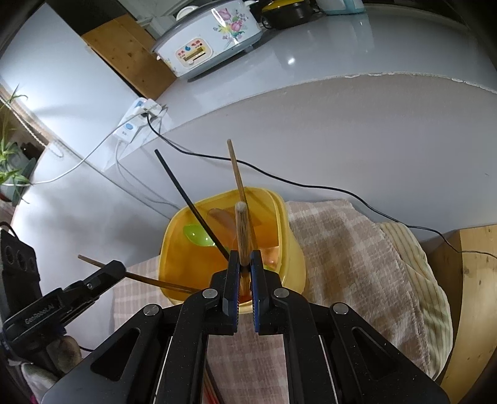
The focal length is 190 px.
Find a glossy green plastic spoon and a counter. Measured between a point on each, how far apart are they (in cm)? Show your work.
Glossy green plastic spoon: at (199, 235), depth ≈ 23.0 cm
Counter: at (342, 62), depth ≈ 14.6 cm
Difference across the image ≈ 25.4 cm
Depth difference = 23.0 − 14.6 = 8.4 cm
Total distance = √(difference across the image² + depth difference²) = √(25.4² + 8.4²) = 26.8 cm
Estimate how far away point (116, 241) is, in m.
0.482
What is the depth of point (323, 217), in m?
0.285
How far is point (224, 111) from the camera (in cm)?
21.1
